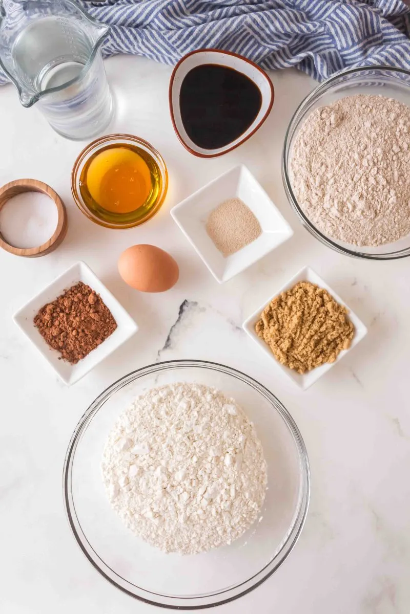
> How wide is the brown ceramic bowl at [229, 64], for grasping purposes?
0.09 m
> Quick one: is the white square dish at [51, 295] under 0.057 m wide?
no
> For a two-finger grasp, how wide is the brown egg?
0.04 m
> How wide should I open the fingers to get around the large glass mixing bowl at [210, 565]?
0.22 m
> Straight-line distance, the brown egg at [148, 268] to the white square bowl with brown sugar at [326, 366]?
0.18 m
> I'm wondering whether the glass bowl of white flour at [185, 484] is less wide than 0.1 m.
no
